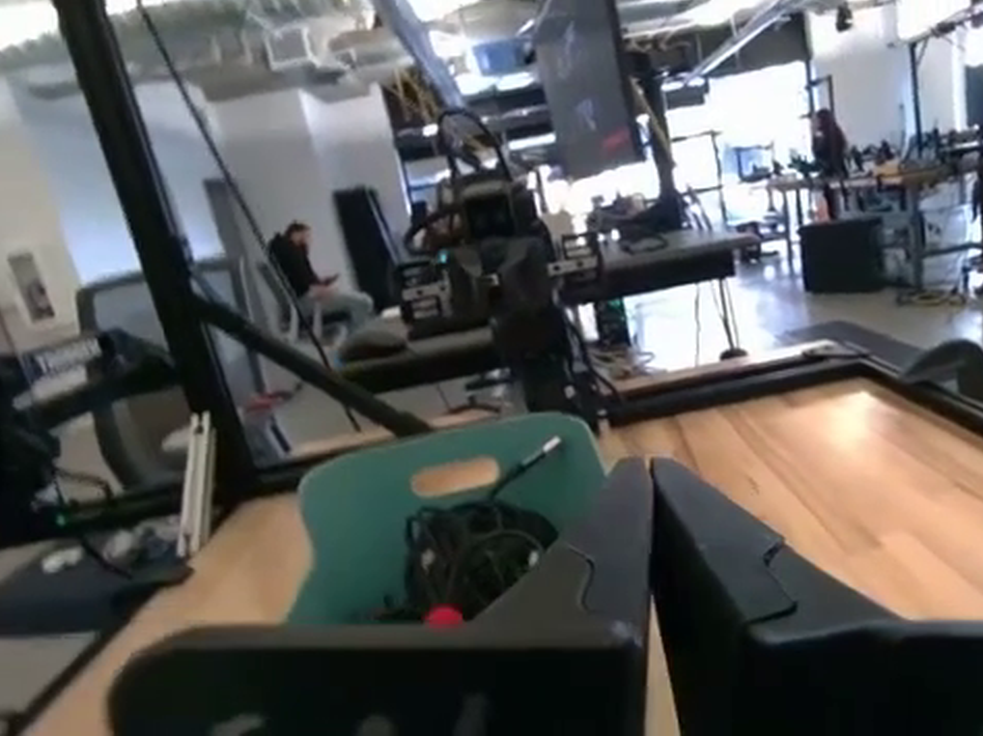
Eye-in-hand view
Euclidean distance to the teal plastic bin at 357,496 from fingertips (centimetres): 33.9
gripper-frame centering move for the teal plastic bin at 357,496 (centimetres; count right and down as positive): -15.2, 16.1
